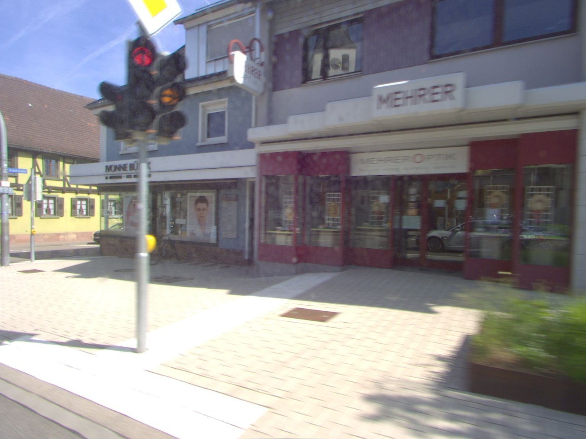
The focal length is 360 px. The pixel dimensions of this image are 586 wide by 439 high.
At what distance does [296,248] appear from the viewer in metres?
8.82

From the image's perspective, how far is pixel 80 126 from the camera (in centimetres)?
416

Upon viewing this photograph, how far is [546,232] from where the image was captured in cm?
591

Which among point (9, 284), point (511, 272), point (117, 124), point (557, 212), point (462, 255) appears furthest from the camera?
point (9, 284)

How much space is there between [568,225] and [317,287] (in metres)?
4.25

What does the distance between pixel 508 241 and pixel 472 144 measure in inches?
72.3

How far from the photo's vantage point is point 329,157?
8.73m

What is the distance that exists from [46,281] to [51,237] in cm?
2209

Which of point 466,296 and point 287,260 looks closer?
point 466,296

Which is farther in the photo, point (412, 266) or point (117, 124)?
point (412, 266)

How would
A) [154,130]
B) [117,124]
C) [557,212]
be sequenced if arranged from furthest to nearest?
[557,212] > [154,130] > [117,124]

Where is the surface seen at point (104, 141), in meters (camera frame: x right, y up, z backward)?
(-2.14, 0.85, -4.04)

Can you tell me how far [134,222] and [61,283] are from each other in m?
7.29

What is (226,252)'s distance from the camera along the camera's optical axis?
40.6 feet

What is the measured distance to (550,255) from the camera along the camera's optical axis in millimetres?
5873

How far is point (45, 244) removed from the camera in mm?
25088

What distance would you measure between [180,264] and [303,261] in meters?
5.52

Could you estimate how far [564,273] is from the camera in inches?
237

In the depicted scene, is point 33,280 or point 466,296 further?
point 33,280

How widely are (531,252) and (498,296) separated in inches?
58.6

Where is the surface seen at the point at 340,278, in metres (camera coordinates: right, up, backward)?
(0.97, -1.18, -7.41)

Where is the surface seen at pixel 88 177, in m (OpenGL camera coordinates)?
(-8.43, 1.66, -14.57)

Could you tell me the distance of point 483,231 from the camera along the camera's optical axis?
651 centimetres
